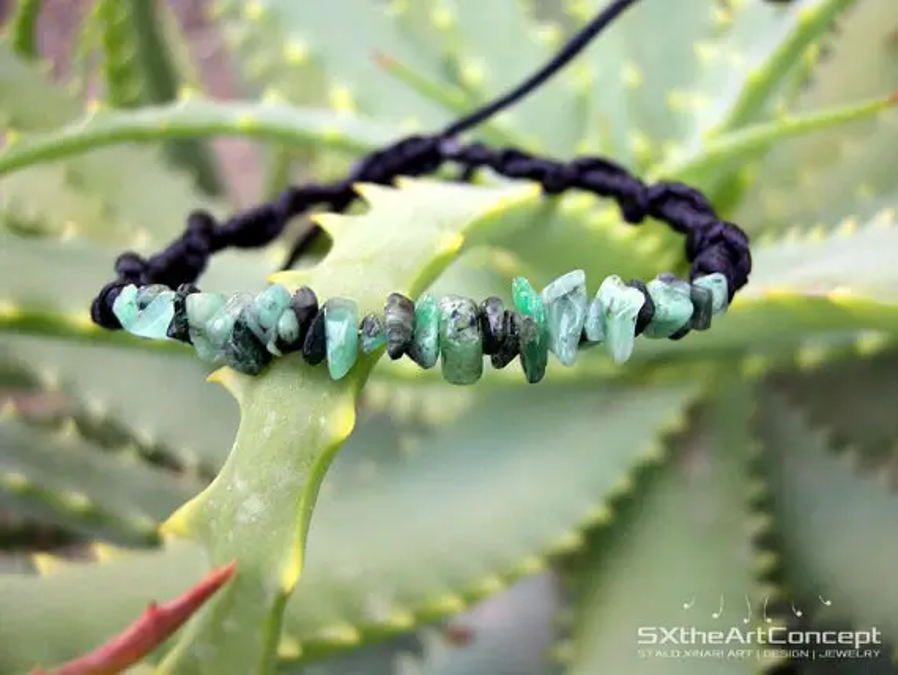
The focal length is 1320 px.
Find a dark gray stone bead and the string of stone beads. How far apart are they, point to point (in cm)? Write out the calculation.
Dark gray stone bead: pixel (397, 324), depth ≈ 12.0 cm
String of stone beads: pixel (426, 322), depth ≈ 12.3 cm
Gap across the image ≈ 0.3 cm
Depth gap = 12.3 - 12.0 = 0.3 cm
Total distance = sqrt(gap across the image^2 + depth gap^2) = sqrt(0.3^2 + 0.3^2) = 0.4 cm
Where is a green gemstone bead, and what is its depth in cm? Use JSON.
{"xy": [538, 338], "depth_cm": 12.7}
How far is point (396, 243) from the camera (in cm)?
12.6
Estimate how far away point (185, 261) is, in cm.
15.4
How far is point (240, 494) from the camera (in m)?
0.115
